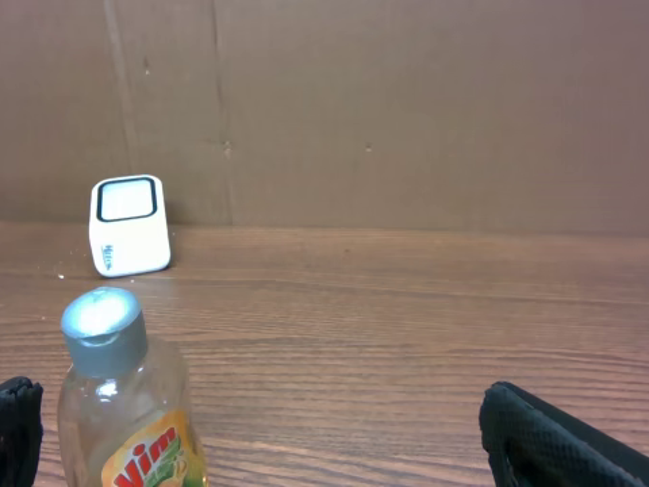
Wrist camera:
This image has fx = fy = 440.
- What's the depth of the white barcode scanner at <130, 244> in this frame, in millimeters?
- Around 511 mm.
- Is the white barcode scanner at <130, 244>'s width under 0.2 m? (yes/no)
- Yes.
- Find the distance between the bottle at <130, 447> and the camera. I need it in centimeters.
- Its depth is about 17.9 cm.
